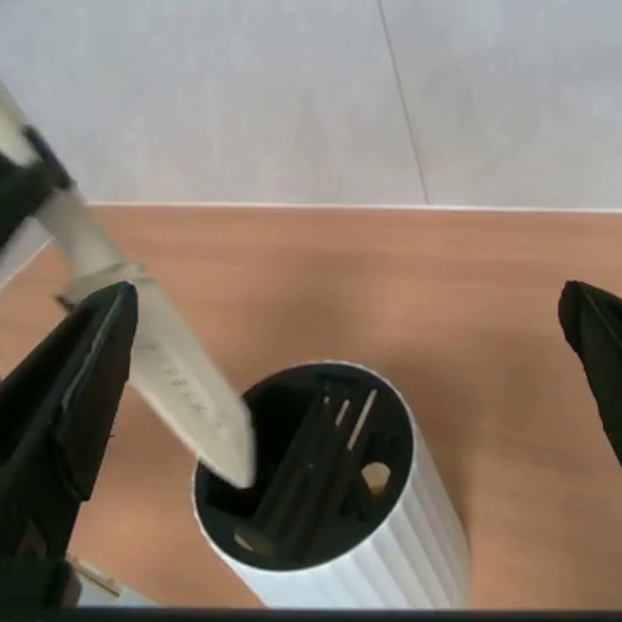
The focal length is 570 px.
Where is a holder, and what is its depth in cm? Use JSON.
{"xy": [339, 510], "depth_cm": 32.6}
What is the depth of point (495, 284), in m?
0.655
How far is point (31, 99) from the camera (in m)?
0.990
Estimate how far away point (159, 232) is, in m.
1.052
